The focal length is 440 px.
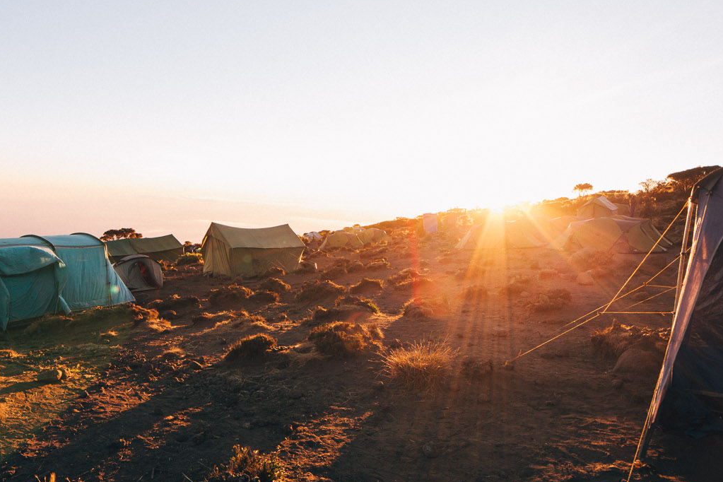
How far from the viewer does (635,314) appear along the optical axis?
437 inches

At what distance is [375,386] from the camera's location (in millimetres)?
7601

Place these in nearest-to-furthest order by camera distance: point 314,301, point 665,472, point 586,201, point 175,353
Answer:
1. point 665,472
2. point 175,353
3. point 314,301
4. point 586,201

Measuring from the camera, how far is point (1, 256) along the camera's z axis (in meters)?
12.0

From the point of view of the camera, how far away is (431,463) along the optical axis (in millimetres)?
5259

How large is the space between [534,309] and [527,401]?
18.2 feet

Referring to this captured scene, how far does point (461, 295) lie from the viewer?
14.5 metres

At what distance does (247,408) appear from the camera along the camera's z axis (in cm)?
683

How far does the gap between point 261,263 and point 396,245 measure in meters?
11.8

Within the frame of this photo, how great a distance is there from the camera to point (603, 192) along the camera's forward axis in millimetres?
40789

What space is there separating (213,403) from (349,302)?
307 inches

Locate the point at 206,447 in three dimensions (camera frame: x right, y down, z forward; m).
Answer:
(-2.04, 2.69, 5.53)

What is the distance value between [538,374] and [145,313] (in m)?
11.3

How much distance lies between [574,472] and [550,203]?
4097 cm

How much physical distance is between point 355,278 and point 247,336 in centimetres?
965

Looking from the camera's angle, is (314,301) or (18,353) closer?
(18,353)

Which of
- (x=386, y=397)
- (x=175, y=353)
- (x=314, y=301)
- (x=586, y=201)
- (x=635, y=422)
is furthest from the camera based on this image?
(x=586, y=201)

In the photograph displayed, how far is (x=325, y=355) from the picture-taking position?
9026mm

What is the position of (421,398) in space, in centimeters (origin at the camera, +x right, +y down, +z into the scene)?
(91, 252, 710)

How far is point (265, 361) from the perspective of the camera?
901 centimetres

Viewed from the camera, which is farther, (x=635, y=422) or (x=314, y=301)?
(x=314, y=301)

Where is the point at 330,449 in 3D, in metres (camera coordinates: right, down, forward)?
(-0.43, 2.64, 5.55)

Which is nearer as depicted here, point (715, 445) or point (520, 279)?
point (715, 445)
